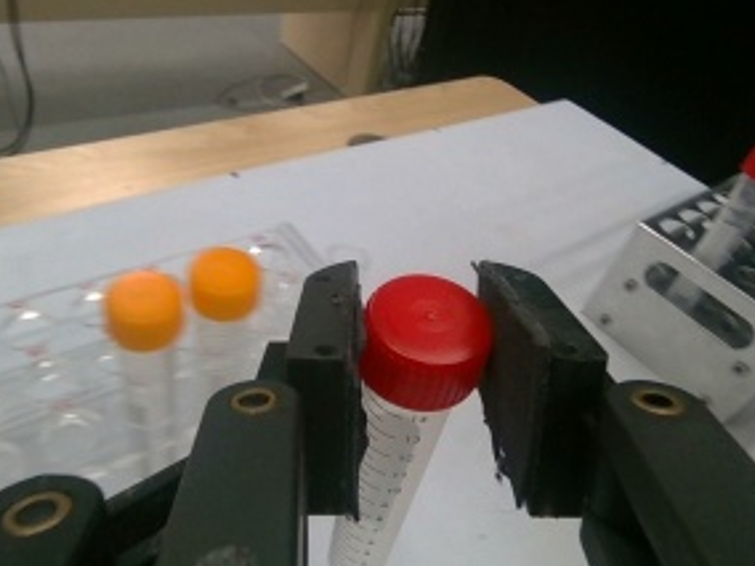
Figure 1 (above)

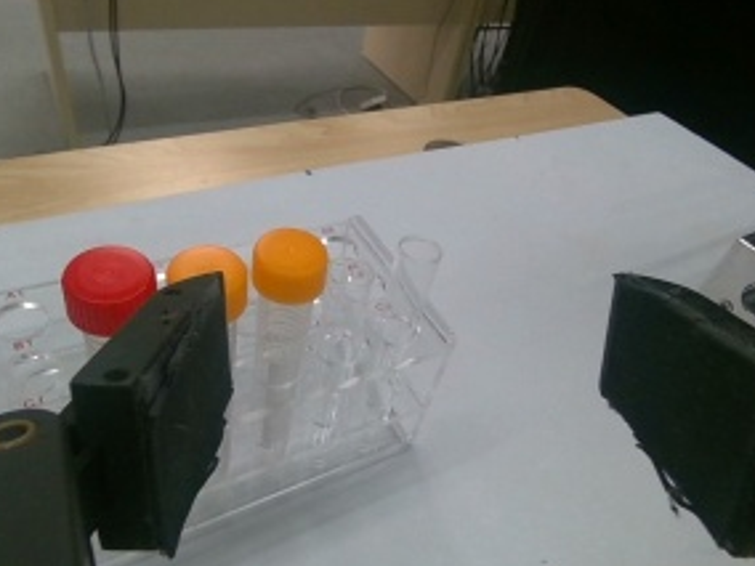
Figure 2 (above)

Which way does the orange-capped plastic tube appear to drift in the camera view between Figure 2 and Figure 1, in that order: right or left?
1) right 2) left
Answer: 2
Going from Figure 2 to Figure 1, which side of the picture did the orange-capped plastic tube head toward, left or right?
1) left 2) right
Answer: 1
